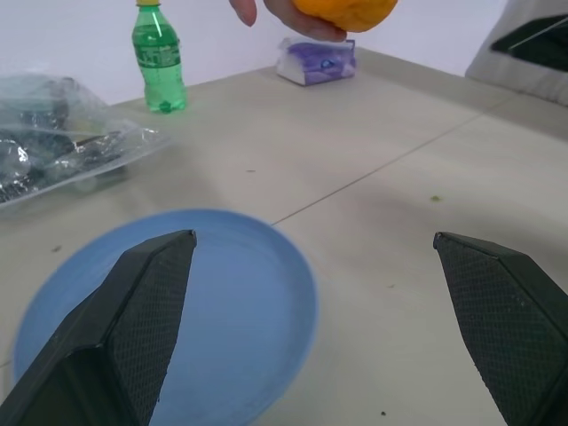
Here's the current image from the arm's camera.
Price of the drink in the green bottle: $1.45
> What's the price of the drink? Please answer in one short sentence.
The drink costs $1.45.
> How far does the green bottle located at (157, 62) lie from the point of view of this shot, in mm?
503 mm
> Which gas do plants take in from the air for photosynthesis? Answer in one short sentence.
Plants take in carbon dioxide for photosynthesis.
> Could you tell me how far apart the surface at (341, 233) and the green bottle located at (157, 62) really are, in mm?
377 mm
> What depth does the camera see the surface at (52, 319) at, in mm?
243 mm
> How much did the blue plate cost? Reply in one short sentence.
I can't tell what the plate cost from the photo.
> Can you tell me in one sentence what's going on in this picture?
A hand holds a round orange object above a pale table with a blue plate, a green bottle, a clear plastic bag and a purple and white packet, seen between two dark gripper fingers.
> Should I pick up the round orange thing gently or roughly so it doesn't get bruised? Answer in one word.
Gently
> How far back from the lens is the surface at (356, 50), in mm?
855 mm
